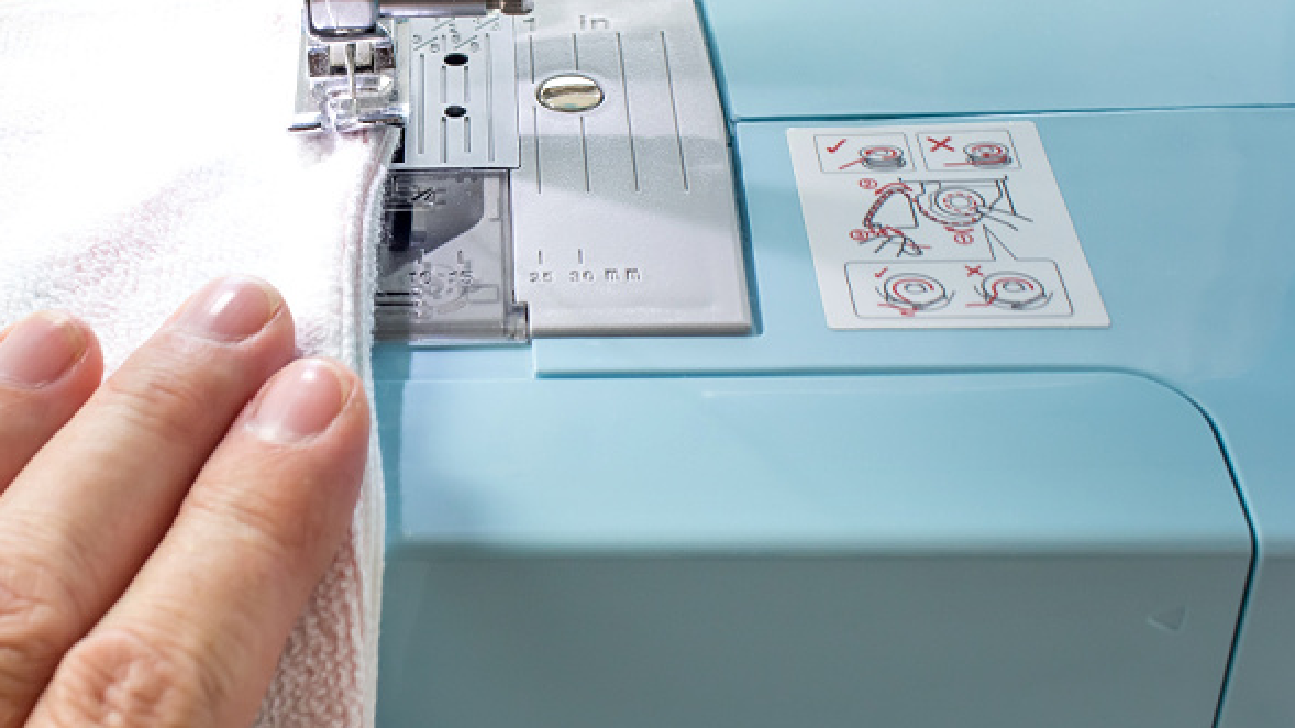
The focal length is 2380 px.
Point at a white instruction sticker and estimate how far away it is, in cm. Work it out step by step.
Position in the image: (939, 227)
Edges: (794, 183), (1093, 278)
Apparent size = sqrt((1093 - 794)^2 + (278 - 183)^2) = 314 px
Actual size: about 4.8 cm
Depth = focal length * actual size / apparent size = 2380 * 4.8 / 314 = 36.4 cm
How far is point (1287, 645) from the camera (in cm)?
32.8
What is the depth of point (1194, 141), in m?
0.381
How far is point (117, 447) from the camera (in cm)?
32.5
